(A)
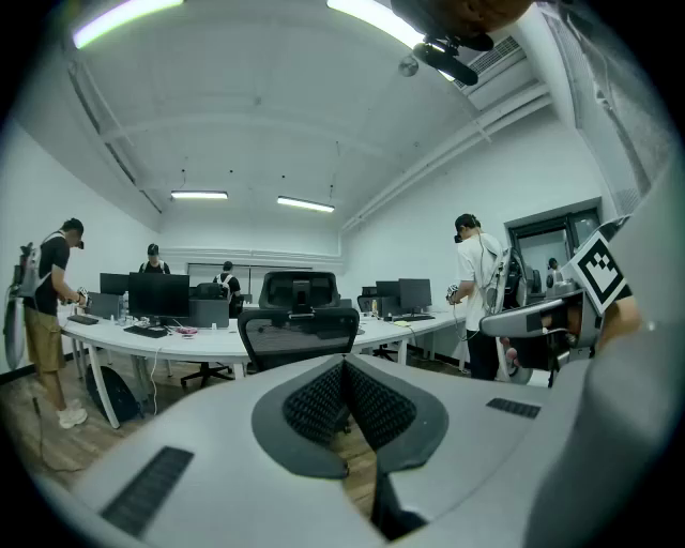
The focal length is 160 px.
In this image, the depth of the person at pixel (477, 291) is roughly 3.4ft.
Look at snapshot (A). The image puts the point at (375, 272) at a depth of 12.0ft.
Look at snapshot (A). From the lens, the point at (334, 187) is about 11.6ft away.
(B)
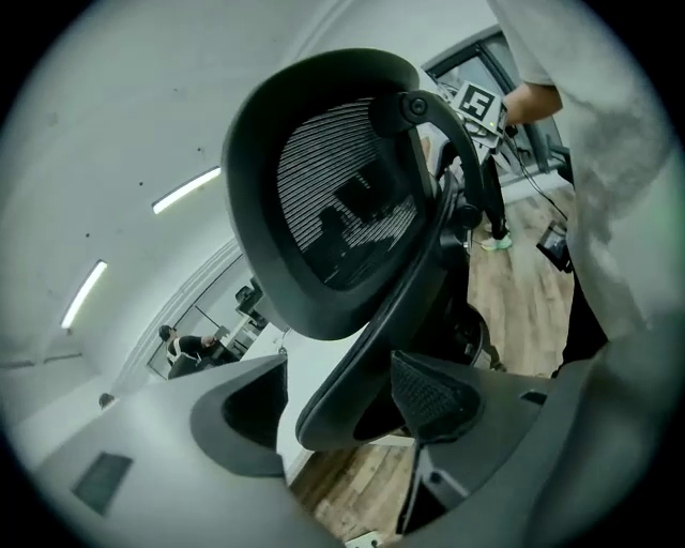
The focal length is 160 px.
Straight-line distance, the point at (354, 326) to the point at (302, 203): 0.4ft.
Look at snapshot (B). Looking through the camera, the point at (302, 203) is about 0.4ft away.
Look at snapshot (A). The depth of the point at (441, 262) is 7.2ft.
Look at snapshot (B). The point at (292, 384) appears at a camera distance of 1.8ft.
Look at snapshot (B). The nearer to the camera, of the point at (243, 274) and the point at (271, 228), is the point at (271, 228).
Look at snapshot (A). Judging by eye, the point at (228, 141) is 6.4ft from the camera.
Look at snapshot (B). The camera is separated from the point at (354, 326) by 0.4ft.
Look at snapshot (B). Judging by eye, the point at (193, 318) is 8.5ft from the camera.
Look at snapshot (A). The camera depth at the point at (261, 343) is 2.0ft.
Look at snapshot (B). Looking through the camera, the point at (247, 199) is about 0.3ft away.
